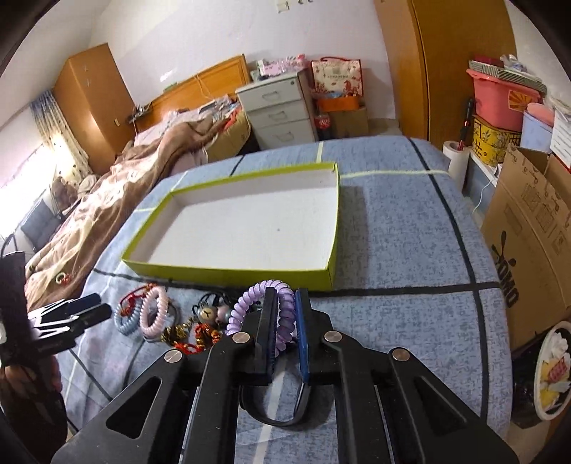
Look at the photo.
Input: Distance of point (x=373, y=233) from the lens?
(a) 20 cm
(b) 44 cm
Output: a
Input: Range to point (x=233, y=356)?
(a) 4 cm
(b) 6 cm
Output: b
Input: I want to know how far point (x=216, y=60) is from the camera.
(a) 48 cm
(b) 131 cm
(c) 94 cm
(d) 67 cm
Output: b
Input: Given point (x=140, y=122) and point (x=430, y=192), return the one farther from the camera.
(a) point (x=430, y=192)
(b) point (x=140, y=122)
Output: b
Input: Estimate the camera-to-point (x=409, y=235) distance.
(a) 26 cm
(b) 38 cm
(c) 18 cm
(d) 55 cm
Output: c
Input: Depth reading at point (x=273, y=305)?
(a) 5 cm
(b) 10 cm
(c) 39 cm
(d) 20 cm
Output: b
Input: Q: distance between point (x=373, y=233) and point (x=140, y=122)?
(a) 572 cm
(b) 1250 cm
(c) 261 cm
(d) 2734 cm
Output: c
